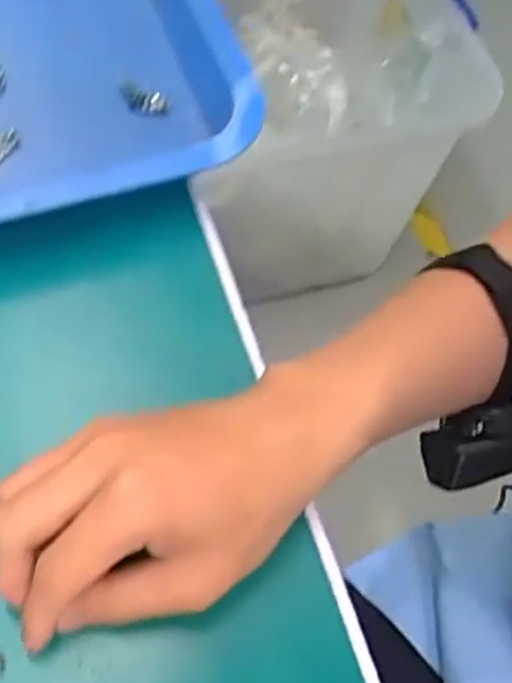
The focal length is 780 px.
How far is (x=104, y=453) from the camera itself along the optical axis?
29.0 centimetres

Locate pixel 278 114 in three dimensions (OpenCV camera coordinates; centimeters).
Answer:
(2.4, -29.9, 105.0)

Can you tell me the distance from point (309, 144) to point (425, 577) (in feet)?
1.887

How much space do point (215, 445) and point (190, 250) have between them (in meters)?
0.189

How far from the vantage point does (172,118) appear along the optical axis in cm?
47.3

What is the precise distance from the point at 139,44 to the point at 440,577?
14.97 inches

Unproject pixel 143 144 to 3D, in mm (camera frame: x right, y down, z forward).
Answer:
(-69, -119, 471)

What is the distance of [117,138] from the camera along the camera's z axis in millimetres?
460

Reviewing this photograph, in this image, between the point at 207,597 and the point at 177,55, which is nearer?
the point at 207,597

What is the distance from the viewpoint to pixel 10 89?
0.462m

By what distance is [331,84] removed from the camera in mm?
1192

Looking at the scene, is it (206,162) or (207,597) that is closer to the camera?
(207,597)

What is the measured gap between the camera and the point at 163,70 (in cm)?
46.9

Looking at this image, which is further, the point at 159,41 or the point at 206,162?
the point at 159,41

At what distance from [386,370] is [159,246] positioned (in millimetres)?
168

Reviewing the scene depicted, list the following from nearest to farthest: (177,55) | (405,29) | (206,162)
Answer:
1. (206,162)
2. (177,55)
3. (405,29)

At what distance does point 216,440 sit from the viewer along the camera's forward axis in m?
0.312

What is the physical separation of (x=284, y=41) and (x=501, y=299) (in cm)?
103.3

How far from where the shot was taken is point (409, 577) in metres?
0.529

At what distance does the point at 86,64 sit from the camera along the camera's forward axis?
475 mm

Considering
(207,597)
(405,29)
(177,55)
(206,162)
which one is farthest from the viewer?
(405,29)

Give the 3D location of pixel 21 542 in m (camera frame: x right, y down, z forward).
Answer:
(-0.092, 0.079, 0.295)

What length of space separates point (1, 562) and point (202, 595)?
8.1 cm
